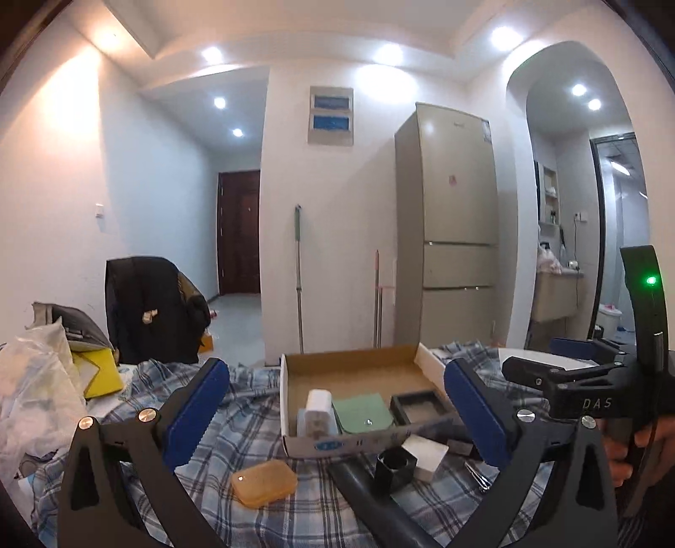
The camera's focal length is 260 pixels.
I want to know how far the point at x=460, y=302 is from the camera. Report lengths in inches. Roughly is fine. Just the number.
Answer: 55
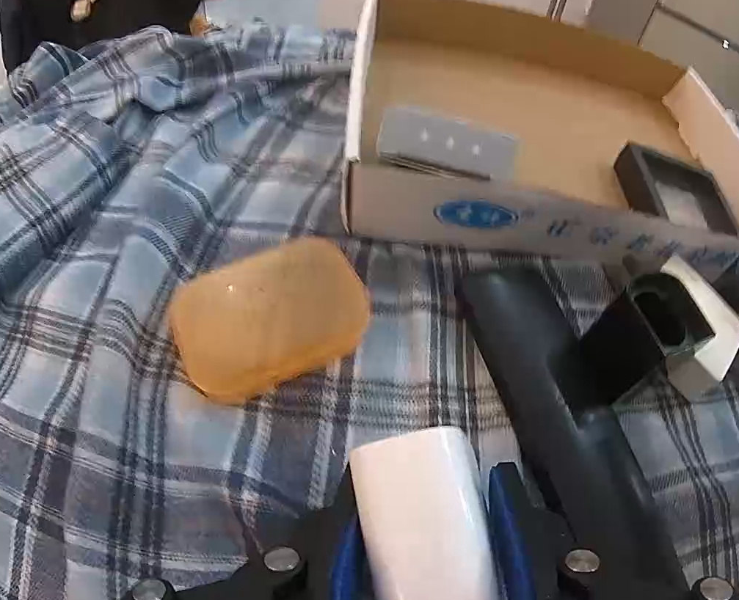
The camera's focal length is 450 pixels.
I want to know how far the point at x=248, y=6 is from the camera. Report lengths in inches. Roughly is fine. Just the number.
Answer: 88
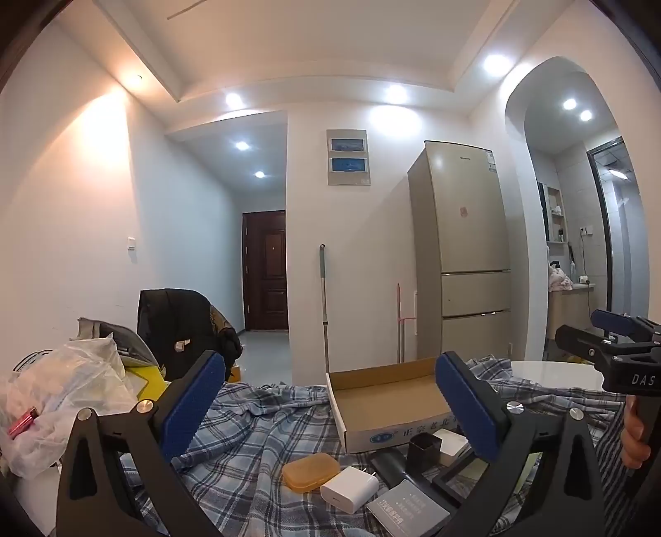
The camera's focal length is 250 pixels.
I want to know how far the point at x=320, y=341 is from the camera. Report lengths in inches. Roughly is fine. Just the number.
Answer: 71
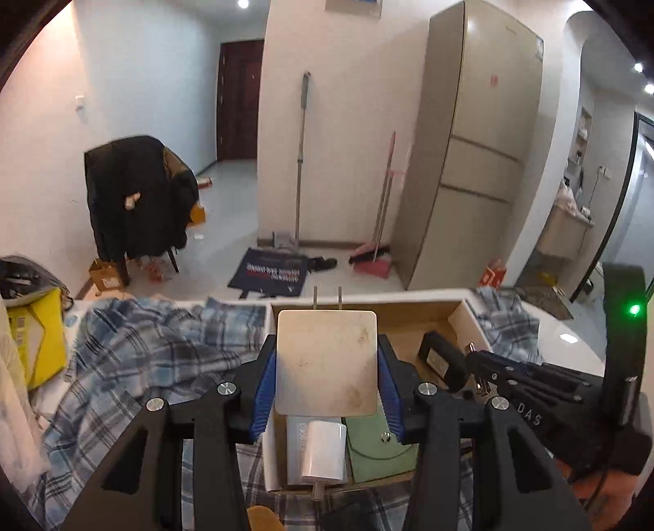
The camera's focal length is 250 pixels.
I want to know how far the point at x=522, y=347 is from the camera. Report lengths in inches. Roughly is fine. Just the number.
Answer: 11
